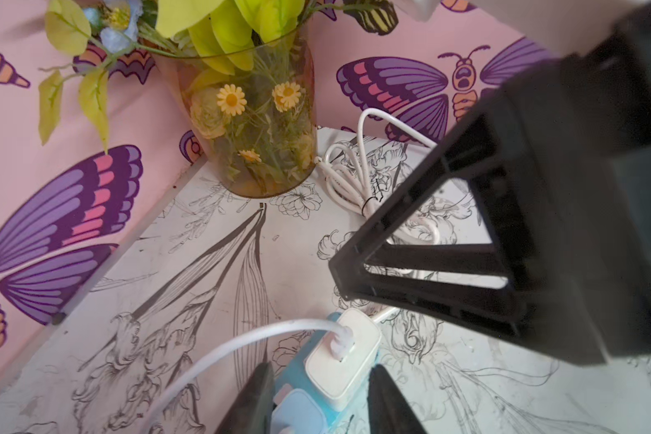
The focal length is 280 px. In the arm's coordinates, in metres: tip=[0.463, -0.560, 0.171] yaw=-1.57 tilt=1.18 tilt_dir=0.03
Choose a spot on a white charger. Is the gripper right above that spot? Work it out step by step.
White charger: pixel (336, 375)
Where the gripper would land: (333, 418)
Gap right in the picture ≈ 0.002 m
Gap up in the picture ≈ 0.015 m
Picture right, in the arm's axes = (cos(yaw), sin(yaw)) = (cos(-1.57), sin(-1.57)) = (0.001, -1.000)
Picture up, in the arm's axes = (-sin(yaw), cos(yaw)) = (1.000, 0.001)
Move = gap right × picture right + gap up × picture up = 0.002 × (0.001, -1.000) + 0.015 × (1.000, 0.001) = (0.015, -0.002) m
Goal = tip + move = (0.463, -0.560) + (0.015, -0.002) = (0.478, -0.562) m
Distance to move = √(0.015² + (-0.002)²) = 0.015 m
Lined up (within 0.02 m)? 0.015 < 0.02, so yes
